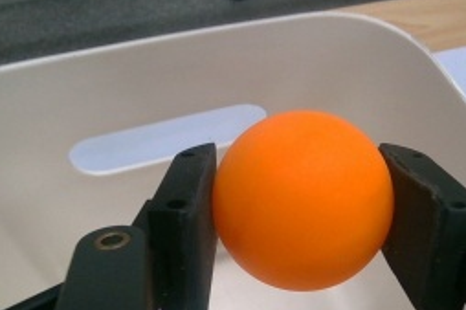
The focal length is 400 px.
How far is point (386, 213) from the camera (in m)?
0.098
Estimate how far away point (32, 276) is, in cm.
18.8
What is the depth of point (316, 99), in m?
0.169
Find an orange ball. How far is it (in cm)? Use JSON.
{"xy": [301, 193], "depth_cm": 9.0}
